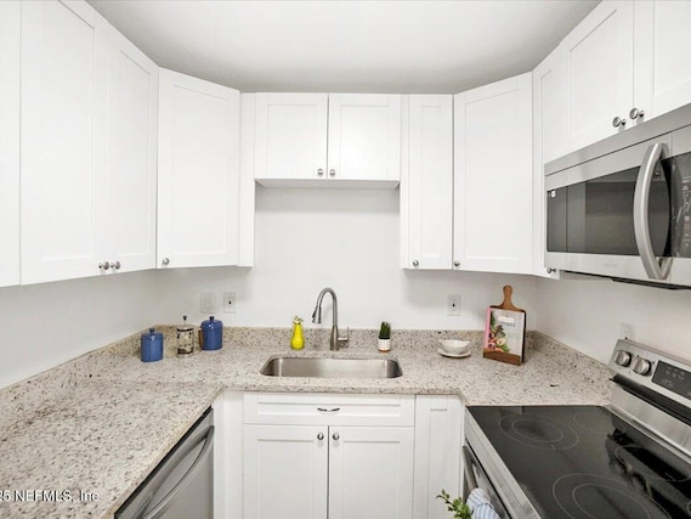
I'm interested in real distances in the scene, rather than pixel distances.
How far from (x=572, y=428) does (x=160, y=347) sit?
189 cm

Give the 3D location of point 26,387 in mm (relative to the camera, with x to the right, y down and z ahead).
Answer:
(-1123, 449, 1287)

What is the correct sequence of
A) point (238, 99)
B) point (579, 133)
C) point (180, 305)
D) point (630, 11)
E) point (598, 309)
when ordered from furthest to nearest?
point (180, 305)
point (238, 99)
point (598, 309)
point (579, 133)
point (630, 11)

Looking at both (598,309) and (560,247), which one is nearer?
(560,247)

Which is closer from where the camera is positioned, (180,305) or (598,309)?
(598,309)

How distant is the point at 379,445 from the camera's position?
158 cm

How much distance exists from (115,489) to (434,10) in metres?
1.79

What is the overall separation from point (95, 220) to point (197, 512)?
1158mm

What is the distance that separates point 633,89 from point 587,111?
0.22 m

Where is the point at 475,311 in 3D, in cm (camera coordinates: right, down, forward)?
(79, 32, 215)

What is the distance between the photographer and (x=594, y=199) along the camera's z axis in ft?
3.47

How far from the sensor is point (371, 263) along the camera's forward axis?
2.18m

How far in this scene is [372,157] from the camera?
1.86 m

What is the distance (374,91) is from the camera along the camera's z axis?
6.56 feet

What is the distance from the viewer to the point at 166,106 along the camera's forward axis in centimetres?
170

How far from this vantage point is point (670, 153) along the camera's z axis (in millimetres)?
799

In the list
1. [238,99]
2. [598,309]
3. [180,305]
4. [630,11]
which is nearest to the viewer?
[630,11]

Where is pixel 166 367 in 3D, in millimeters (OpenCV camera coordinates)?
(-880, 534, 1789)

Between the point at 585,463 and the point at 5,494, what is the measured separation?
59.2 inches

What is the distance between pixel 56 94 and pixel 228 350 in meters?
1.43

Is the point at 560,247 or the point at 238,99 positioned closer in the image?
the point at 560,247

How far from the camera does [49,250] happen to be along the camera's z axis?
1083 mm

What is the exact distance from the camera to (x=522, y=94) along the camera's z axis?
63.6 inches
